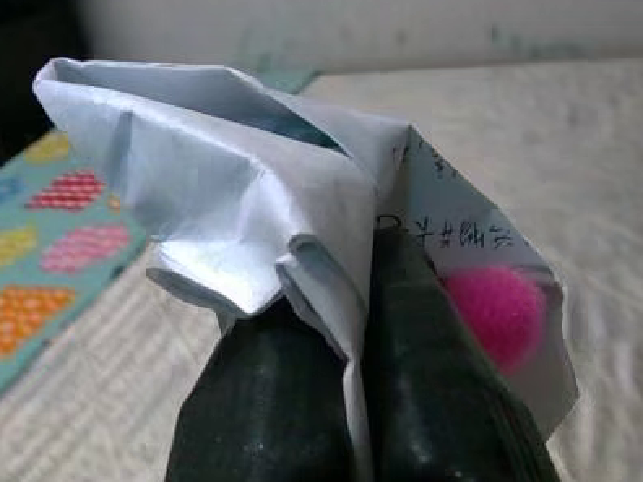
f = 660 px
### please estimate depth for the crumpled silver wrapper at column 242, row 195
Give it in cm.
7.3 centimetres.

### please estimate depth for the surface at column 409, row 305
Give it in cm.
6.9 centimetres.

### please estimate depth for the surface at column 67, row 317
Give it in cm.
73.7 centimetres.

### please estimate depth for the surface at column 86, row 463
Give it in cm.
54.0 centimetres.

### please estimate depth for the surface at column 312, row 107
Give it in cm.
9.3 centimetres.

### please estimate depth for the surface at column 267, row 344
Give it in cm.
6.3 centimetres.

